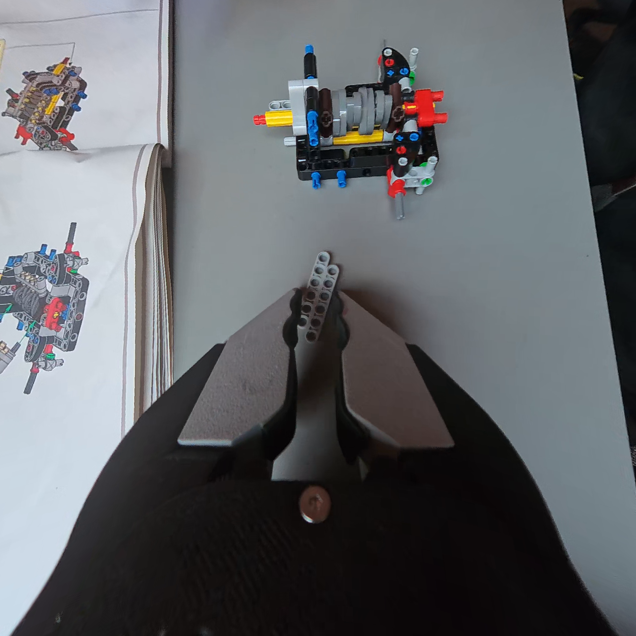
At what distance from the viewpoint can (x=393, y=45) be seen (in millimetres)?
200

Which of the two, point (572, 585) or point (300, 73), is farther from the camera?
point (300, 73)

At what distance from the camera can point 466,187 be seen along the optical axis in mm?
172

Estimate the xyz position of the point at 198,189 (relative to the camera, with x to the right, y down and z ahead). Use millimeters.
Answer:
(-77, -82, 172)

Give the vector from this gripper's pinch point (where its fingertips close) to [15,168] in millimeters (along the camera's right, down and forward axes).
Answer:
(-179, -74, 6)

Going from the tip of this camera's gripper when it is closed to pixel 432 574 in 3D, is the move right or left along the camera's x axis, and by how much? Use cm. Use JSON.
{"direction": "right", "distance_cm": 1.8}

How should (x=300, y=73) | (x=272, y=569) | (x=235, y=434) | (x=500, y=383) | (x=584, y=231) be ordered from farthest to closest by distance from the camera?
(x=300, y=73)
(x=584, y=231)
(x=500, y=383)
(x=235, y=434)
(x=272, y=569)

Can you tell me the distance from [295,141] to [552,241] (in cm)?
17.1

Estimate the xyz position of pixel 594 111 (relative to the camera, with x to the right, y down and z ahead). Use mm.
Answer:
(215, -161, 208)

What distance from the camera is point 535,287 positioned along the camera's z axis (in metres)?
0.16

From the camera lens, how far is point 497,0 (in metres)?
0.21

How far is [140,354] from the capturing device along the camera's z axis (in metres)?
0.14

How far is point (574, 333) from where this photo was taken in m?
0.15

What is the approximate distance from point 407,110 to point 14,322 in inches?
9.83

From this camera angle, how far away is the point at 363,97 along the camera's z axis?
0.15 metres

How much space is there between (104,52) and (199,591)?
12.27 inches

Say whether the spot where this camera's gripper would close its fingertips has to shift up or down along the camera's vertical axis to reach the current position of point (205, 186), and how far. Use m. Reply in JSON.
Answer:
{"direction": "up", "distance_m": 0.070}

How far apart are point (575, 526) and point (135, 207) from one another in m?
0.28

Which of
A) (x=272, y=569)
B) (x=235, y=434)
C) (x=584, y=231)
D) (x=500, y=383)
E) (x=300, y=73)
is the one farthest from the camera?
(x=300, y=73)

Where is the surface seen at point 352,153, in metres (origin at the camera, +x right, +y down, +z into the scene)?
(0.021, -0.099, 0.160)

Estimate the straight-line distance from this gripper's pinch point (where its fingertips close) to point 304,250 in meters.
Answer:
0.03

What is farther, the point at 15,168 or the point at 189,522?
the point at 15,168

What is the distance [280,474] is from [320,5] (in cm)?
33.4

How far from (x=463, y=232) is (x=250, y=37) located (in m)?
0.22

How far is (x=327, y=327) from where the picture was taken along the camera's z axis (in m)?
0.15

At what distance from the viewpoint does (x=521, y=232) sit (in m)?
0.16

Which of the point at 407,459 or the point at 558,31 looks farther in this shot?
the point at 558,31
